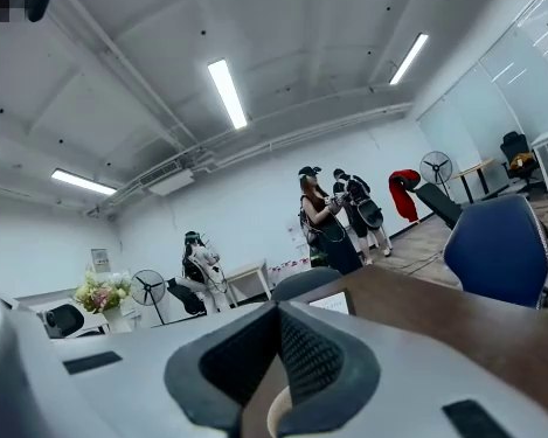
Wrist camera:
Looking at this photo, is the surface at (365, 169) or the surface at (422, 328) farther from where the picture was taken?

The surface at (365, 169), I'd say.

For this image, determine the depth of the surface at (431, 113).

2.79m.

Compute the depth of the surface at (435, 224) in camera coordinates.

2.63m or so.

